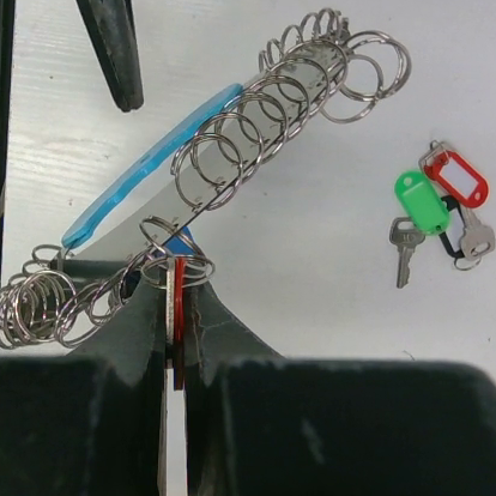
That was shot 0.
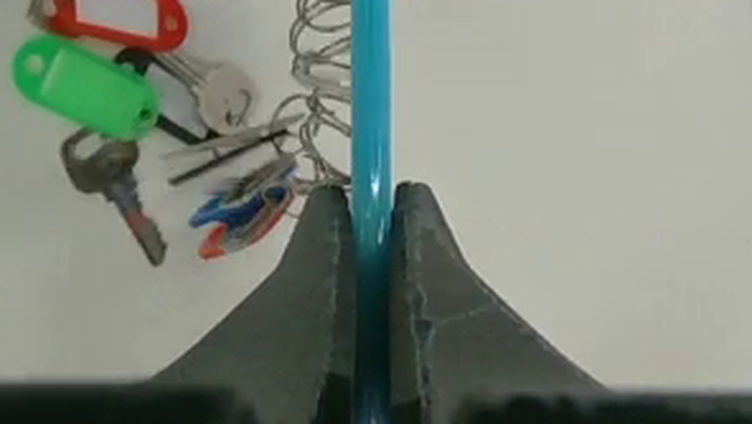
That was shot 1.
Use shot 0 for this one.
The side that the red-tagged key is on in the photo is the right.
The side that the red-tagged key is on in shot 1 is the left.
